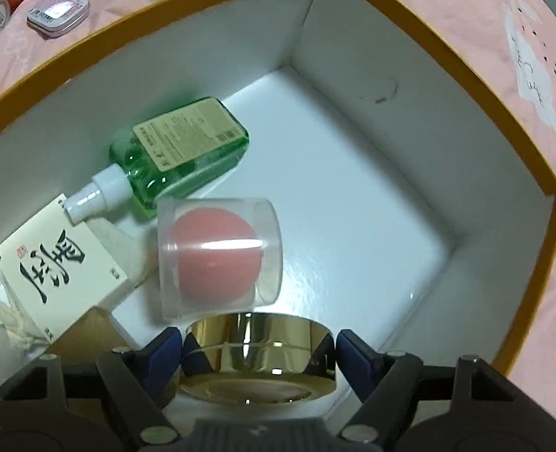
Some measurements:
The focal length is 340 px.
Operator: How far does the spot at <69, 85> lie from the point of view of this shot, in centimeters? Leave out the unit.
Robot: 11.5
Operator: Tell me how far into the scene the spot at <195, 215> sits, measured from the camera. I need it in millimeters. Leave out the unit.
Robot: 158
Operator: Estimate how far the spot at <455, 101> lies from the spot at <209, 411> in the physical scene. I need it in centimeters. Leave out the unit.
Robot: 23.0
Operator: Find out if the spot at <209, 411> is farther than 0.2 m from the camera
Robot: No
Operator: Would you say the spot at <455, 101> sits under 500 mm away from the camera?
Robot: Yes
